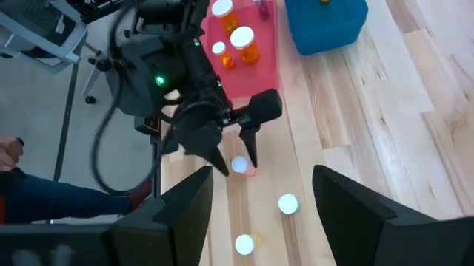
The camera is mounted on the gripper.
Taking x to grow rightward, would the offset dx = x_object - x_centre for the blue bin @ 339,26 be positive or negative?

Positive.

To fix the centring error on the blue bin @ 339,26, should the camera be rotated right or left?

Right.

